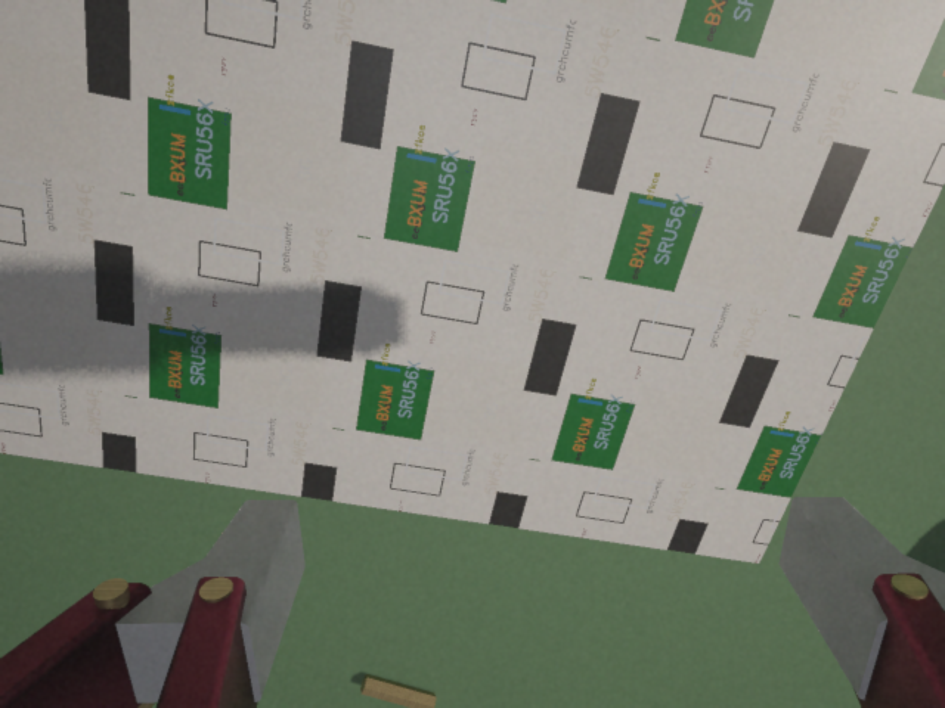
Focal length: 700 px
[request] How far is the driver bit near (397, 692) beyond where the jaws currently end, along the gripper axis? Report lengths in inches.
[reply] Around 4.2 in to go.
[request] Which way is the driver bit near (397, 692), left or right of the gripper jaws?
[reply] Left, judging by the image.
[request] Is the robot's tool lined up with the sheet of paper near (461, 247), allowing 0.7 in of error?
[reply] No.
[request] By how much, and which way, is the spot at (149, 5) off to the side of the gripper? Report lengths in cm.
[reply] Looks like 9.7 cm to the left.
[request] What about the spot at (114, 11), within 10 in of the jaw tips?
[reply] Yes.
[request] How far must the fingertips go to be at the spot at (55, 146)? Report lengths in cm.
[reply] That's about 17.4 cm.
